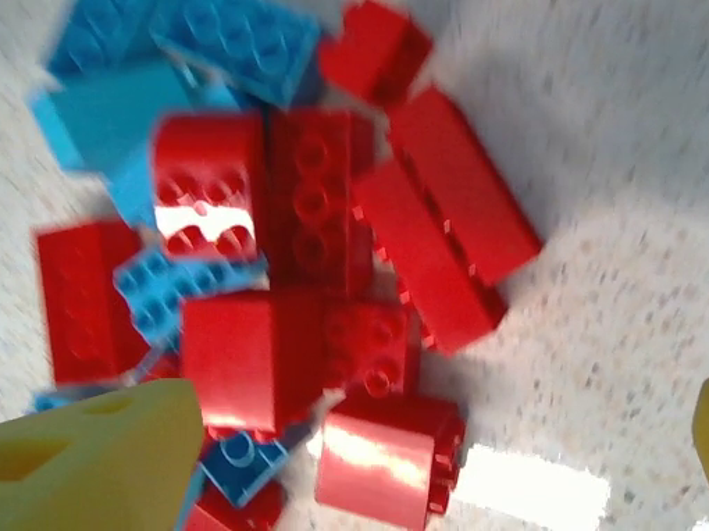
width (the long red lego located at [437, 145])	2.1 cm
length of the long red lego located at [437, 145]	6.1 cm
